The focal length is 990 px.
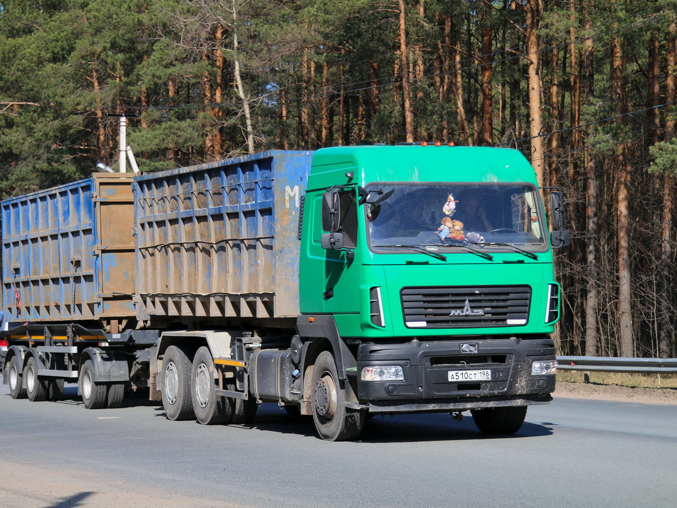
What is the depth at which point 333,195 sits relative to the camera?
1055 centimetres

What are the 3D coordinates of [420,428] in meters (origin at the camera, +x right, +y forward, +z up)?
(1.06, 12.82, -2.25)

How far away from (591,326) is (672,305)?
344 cm

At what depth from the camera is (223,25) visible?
127 feet

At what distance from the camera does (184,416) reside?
1439 cm

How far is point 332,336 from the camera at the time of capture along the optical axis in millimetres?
10961

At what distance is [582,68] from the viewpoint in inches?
1616

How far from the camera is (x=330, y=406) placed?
36.7 feet

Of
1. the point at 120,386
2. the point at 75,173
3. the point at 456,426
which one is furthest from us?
the point at 75,173

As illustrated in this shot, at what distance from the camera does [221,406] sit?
13.7m

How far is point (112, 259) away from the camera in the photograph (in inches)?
650

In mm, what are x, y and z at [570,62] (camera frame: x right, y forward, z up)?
(9674, 41322, 7969)

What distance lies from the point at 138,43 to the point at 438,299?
116 feet

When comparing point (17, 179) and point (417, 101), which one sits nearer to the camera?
point (417, 101)

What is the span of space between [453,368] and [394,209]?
181 centimetres

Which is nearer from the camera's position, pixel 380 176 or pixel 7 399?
pixel 380 176

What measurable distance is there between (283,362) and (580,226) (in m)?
30.5

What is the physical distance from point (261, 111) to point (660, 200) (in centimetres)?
1583

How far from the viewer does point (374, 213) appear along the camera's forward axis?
1059 cm

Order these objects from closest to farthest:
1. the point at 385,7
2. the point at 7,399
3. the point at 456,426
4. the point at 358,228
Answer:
1. the point at 358,228
2. the point at 456,426
3. the point at 7,399
4. the point at 385,7

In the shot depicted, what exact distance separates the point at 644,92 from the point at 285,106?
48.7ft

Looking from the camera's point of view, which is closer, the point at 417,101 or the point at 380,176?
the point at 380,176

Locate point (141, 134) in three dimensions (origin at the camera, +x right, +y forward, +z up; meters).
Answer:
(-7.67, 38.62, 4.64)
